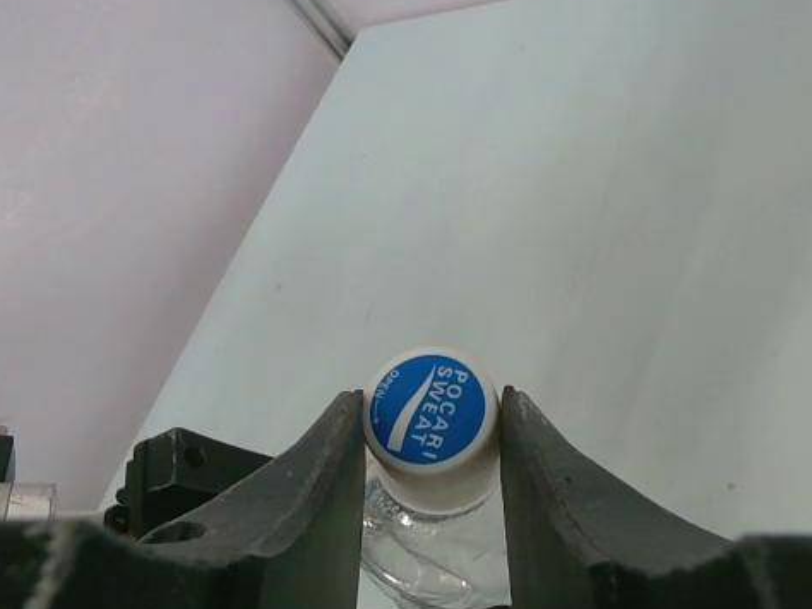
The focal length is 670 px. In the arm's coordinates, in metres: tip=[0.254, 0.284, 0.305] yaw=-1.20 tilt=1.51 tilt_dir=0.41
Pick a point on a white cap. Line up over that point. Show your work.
White cap: pixel (429, 407)
Going straight down, the gripper lands at: (433, 409)
Offset right in the picture ≈ 0.005 m
Offset up in the picture ≈ -0.005 m
Picture right, in the arm's axes = (cos(yaw), sin(yaw)) = (cos(-1.20), sin(-1.20)) = (0.362, -0.932)
Picture up, in the arm's axes = (-sin(yaw), cos(yaw)) = (0.932, 0.362)
Move = offset right · picture right + offset up · picture up = 0.005 · (0.362, -0.932) + (-0.005) · (0.932, 0.362) = (-0.003, -0.006) m
New position = tip + move = (0.254, 0.284) + (-0.003, -0.006) = (0.251, 0.278) m
Length of the move = √((-0.003)² + (-0.006)²) = 0.007 m
Lined up before moving (within 0.02 m)? 0.007 < 0.02, so yes
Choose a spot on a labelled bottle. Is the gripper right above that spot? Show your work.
Labelled bottle: pixel (434, 510)
Going straight down, the gripper lands at: (433, 409)
Offset right in the picture ≈ -0.005 m
Offset up in the picture ≈ -0.019 m
Picture right, in the arm's axes = (cos(yaw), sin(yaw)) = (cos(-1.20), sin(-1.20)) = (0.362, -0.932)
Picture up, in the arm's axes = (-sin(yaw), cos(yaw)) = (0.932, 0.362)
Move = offset right · picture right + offset up · picture up = -0.005 · (0.362, -0.932) + (-0.019) · (0.932, 0.362) = (-0.020, -0.002) m
New position = tip + move = (0.254, 0.284) + (-0.020, -0.002) = (0.234, 0.282) m
Length of the move = √((-0.020)² + (-0.002)²) = 0.02010 m
Lined up (within 0.02 m)? 0.02010 ≥ 0.02, so no
